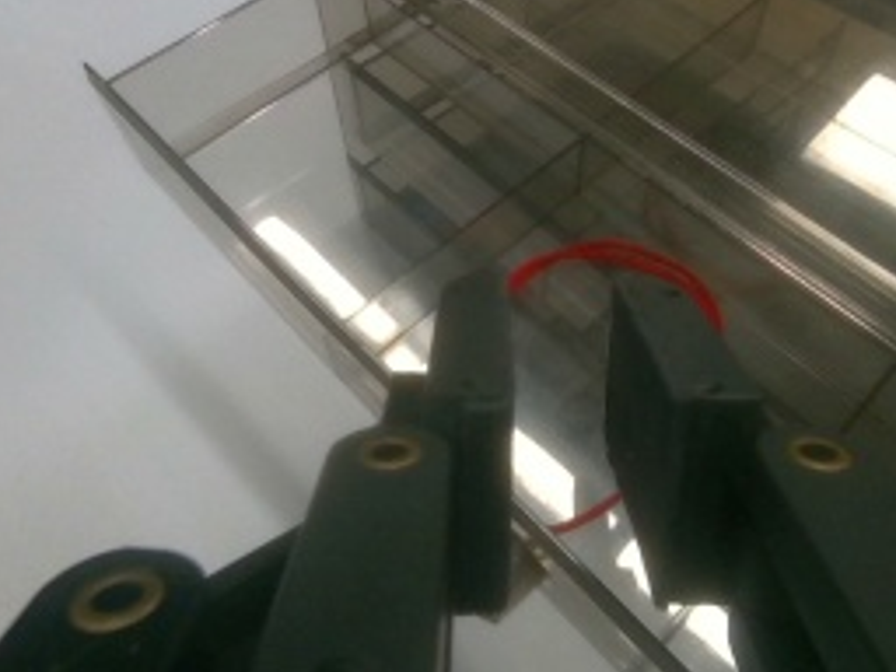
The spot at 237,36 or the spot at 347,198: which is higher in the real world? The spot at 237,36
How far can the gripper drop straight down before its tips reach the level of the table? 109 mm
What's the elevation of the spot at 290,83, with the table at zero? 77 mm
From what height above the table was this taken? 207 mm
